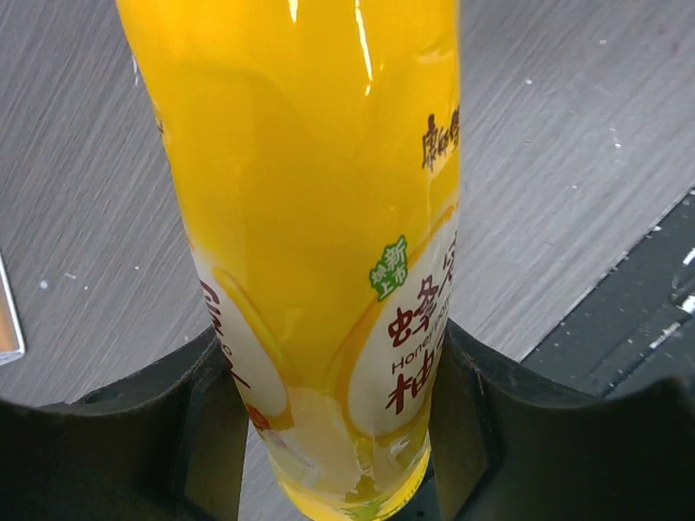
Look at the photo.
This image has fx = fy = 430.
For the surface at (2, 215) and the surface at (383, 258), how much farther from the camera is the first?
A: 0.150 m
B: 0.301 m
B
For the surface at (189, 443) and the surface at (96, 474), how much farther from the camera is the first?
A: 0.048 m
B: 0.096 m
C: 0.191 m
D: 0.024 m
D
For the surface at (142, 151) and the surface at (569, 404), how much farther from the camera is the first?
A: 0.274 m
B: 0.136 m
A
